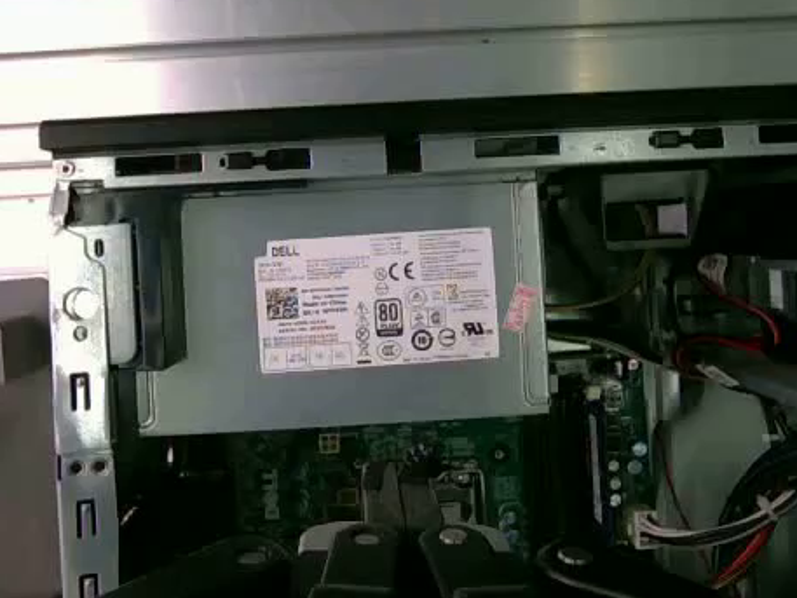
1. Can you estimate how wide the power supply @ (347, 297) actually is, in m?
0.106 m.
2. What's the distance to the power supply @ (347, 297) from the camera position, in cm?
22.3 cm.
